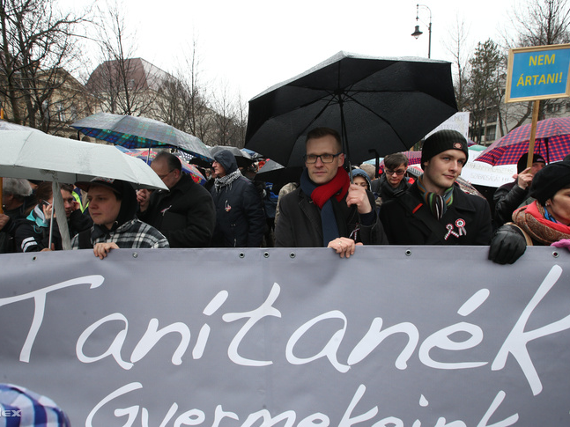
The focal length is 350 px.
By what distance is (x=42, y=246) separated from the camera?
328 centimetres

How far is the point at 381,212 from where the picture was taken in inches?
90.8

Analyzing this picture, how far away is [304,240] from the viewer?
2.10 m

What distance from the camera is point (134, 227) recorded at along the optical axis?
7.98 ft

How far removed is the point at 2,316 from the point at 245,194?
114 inches

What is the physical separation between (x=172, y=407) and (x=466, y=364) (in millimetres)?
1425

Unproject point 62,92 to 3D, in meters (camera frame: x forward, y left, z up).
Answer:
(10.01, 6.41, 3.51)

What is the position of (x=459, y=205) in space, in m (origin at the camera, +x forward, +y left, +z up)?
(2.06, -1.04, 0.05)

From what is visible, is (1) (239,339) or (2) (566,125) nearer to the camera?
(1) (239,339)

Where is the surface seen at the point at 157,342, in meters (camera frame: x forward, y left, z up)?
(1.74, 0.64, -0.65)

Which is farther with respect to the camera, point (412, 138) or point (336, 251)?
point (412, 138)

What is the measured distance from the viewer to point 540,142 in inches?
179

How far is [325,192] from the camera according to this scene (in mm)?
2077

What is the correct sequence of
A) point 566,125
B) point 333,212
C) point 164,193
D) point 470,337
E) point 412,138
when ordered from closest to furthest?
1. point 470,337
2. point 333,212
3. point 412,138
4. point 164,193
5. point 566,125

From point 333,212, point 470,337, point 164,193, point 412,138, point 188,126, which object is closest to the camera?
point 470,337

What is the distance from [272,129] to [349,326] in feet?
5.24

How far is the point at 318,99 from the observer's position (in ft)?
8.27

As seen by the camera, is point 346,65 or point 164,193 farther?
point 164,193

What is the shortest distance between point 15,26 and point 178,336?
9.64 m

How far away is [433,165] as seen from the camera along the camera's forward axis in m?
2.10

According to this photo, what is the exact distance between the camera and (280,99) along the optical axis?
2.40m

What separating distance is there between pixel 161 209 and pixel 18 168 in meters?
1.09

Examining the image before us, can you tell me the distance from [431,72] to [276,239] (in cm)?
148
